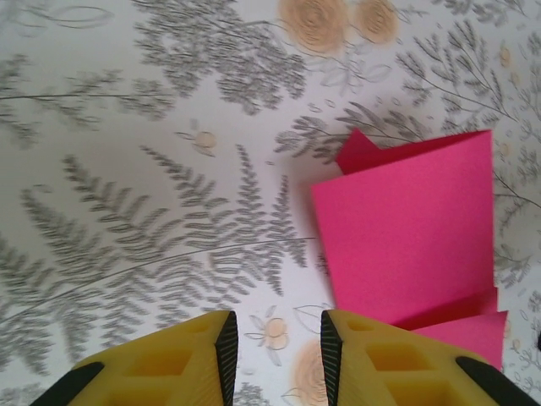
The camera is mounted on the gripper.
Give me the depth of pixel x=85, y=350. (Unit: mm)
Roughly 134 millimeters.
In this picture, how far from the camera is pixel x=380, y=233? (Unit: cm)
Roughly 16.4 centimeters.
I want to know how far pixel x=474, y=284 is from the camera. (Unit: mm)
Roughly 188 millimeters.
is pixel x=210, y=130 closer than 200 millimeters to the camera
Yes.
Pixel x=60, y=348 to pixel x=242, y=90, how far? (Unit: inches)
Roughly 5.4 inches.
